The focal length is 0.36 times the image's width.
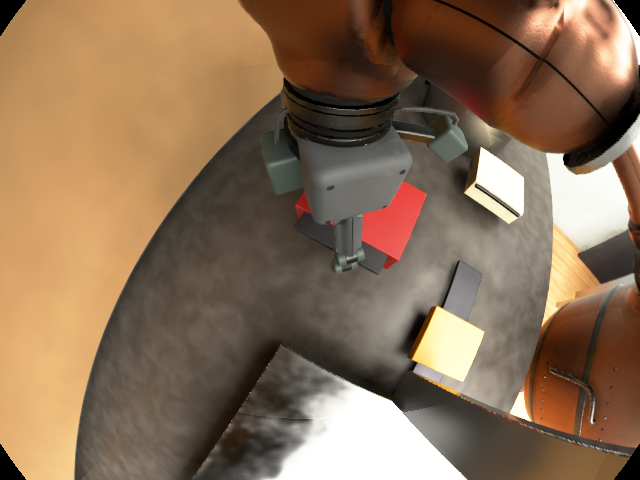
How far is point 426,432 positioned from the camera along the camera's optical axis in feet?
0.46

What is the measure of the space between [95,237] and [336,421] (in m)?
0.41

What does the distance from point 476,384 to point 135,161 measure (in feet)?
2.15

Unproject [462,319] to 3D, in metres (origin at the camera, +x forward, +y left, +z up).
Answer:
(0.324, -0.245, -0.137)

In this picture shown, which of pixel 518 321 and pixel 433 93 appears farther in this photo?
pixel 433 93

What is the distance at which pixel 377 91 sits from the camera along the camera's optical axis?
74 millimetres

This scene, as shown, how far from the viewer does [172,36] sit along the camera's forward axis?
0.510ft

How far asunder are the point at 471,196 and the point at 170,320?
24.83 inches

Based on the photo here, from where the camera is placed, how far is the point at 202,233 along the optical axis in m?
0.40

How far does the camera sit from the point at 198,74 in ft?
0.76

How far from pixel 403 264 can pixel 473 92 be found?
0.36m

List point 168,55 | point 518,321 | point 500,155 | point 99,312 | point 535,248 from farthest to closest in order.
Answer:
1. point 500,155
2. point 535,248
3. point 518,321
4. point 99,312
5. point 168,55

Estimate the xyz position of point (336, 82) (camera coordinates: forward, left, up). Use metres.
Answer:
(0.072, -0.006, 0.060)

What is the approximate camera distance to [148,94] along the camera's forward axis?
0.603 ft

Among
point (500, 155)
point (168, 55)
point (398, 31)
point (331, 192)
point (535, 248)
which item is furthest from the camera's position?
point (500, 155)

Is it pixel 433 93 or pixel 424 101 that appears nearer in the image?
pixel 433 93

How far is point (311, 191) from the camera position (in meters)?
0.12

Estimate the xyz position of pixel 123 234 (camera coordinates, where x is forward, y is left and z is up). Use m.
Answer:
(0.250, 0.291, 0.008)

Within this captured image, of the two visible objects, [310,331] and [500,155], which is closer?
[310,331]

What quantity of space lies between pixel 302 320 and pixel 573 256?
9.057ft

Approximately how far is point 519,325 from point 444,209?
303mm

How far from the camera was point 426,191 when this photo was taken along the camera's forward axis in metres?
0.42

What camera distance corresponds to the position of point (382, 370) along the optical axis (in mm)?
316
